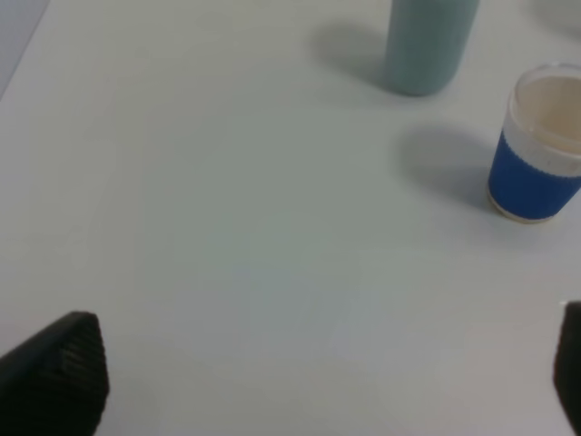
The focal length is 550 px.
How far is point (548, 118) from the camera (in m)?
0.34
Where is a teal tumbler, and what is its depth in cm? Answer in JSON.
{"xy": [427, 41], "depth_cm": 40.5}
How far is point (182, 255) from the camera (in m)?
0.36
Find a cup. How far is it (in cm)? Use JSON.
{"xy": [540, 146], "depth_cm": 32.4}
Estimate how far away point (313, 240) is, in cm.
36.9
